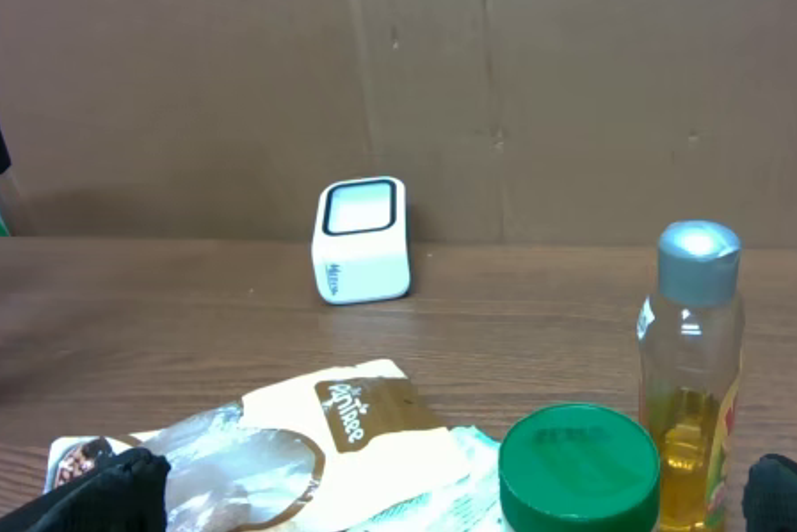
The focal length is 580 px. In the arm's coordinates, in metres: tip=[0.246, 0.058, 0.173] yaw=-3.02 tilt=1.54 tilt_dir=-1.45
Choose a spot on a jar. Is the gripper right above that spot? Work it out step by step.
Jar: at (579, 461)
Where the gripper would land: below the image
Gap right in the image ≈ 0.034 m
Gap up in the image ≈ 0.103 m
Image right, in the arm's axes = (cos(yaw), sin(yaw)) = (cos(-3.02), sin(-3.02)) = (-0.993, -0.121)
Image up, in the arm's axes = (-sin(yaw), cos(yaw)) = (0.121, -0.993)
Move = gap right * image right + gap up * image up = 0.034 * (-0.993, -0.121) + 0.103 * (0.121, -0.993) = (-0.021, -0.106) m
New position = tip + move = (0.246, 0.058) + (-0.021, -0.106) = (0.225, -0.048) m
Length of the move = sqrt((-0.021)^2 + (-0.106)^2) = 0.108 m
Lined up (within 0.02 m)? 0.108 >= 0.02, so no
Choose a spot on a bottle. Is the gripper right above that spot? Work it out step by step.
Bottle: at (691, 322)
Where the gripper would land: below the image
Gap right in the image ≈ 0.082 m
Gap up in the image ≈ 0.126 m
Image right, in the arm's axes = (cos(yaw), sin(yaw)) = (cos(-3.02), sin(-3.02)) = (-0.993, -0.121)
Image up, in the arm's axes = (-sin(yaw), cos(yaw)) = (0.121, -0.993)
Move = gap right * image right + gap up * image up = 0.082 * (-0.993, -0.121) + 0.126 * (0.121, -0.993) = (-0.066, -0.135) m
New position = tip + move = (0.246, 0.058) + (-0.066, -0.135) = (0.180, -0.077) m
Length of the move = sqrt((-0.066)^2 + (-0.135)^2) = 0.150 m
Lined up (within 0.02 m)? 0.150 >= 0.02, so no
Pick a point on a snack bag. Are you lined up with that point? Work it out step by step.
Snack bag: at (294, 459)
Where the gripper would land: below the image
Gap right in the image ≈ -0.114 m
Gap up in the image ≈ 0.172 m
Image right, in the arm's axes = (cos(yaw), sin(yaw)) = (cos(-3.02), sin(-3.02)) = (-0.993, -0.121)
Image up, in the arm's axes = (-sin(yaw), cos(yaw)) = (0.121, -0.993)
Move = gap right * image right + gap up * image up = -0.114 * (-0.993, -0.121) + 0.172 * (0.121, -0.993) = (0.134, -0.157) m
New position = tip + move = (0.246, 0.058) + (0.134, -0.157) = (0.380, -0.099) m
Length of the move = sqrt(0.134^2 + (-0.157)^2) = 0.206 m
Lined up (within 0.02 m)? 0.206 >= 0.02, so no
